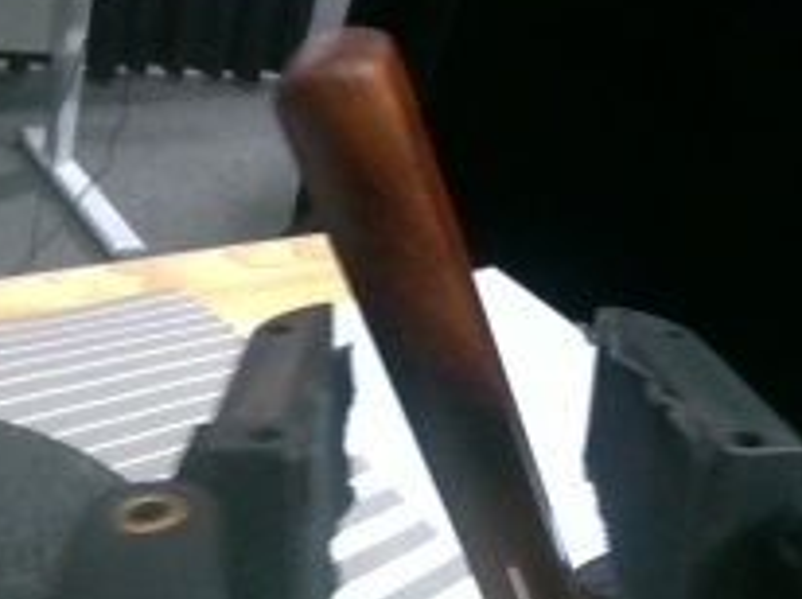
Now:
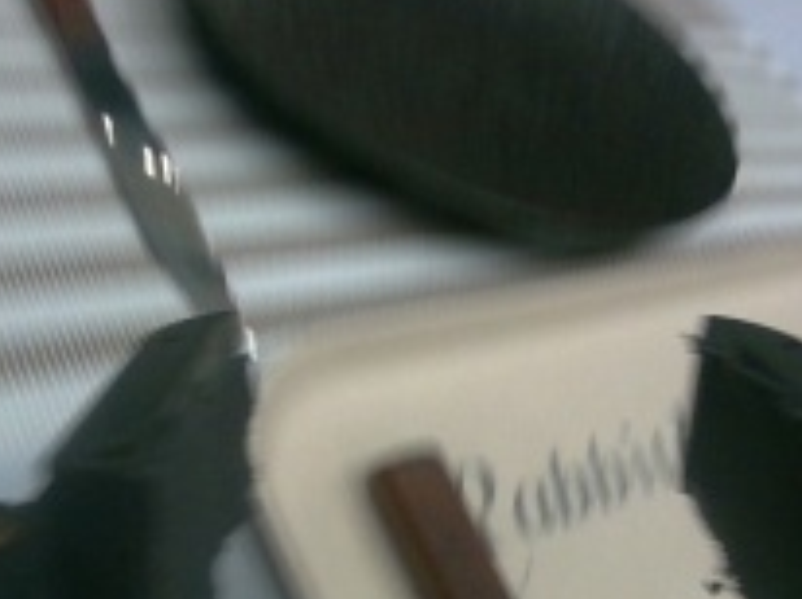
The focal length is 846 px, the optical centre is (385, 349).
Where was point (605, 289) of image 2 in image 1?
out of view
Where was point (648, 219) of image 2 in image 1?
out of view
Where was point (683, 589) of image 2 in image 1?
out of view
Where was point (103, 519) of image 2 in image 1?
on the gripper
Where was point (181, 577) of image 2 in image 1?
on the gripper
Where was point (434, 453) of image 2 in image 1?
out of view
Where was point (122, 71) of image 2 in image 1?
out of view
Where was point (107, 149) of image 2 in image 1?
out of view
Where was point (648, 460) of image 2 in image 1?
out of view
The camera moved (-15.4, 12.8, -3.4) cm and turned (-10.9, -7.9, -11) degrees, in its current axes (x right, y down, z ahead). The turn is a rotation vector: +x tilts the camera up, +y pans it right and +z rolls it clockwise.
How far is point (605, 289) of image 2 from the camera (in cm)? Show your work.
Same point in image 1: out of view, so can't triangulate
Depth by eye ~ 23.4 cm
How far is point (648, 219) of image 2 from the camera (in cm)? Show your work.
Same point in image 1: out of view, so can't triangulate
Depth by eye ~ 25.1 cm
